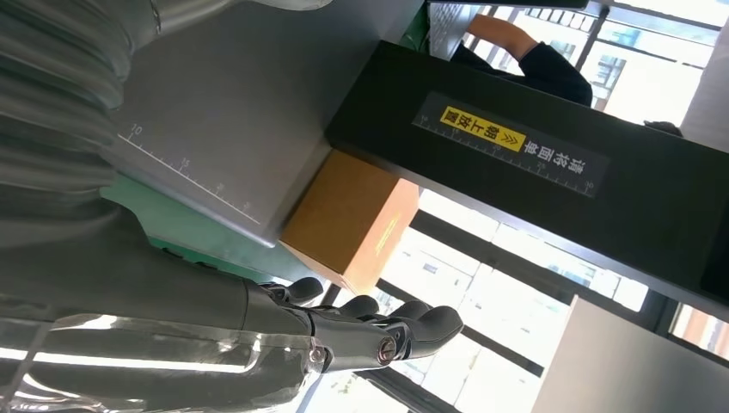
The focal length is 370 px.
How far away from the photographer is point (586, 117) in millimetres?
390

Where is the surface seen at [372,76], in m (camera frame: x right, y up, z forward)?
(0.011, 0.166, 0.455)

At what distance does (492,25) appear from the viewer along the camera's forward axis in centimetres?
108.8

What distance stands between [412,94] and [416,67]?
36 mm

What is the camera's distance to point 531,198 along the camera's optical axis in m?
0.38

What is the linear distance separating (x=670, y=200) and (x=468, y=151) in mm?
197

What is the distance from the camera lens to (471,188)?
395mm

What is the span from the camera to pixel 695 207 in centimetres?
34.7

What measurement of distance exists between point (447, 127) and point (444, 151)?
0.03m

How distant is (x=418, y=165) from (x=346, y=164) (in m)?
0.10

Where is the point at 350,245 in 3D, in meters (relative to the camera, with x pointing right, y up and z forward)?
(-0.016, -0.043, 0.461)

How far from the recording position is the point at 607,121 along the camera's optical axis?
38.5cm

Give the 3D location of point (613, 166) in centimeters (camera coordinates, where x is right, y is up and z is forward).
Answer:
(25.3, 4.5, 37.2)

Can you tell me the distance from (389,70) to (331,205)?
0.18 metres

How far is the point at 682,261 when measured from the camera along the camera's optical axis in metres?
0.34

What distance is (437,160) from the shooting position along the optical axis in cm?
41.0

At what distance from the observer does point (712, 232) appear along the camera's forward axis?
0.34m

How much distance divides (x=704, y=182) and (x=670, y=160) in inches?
1.34
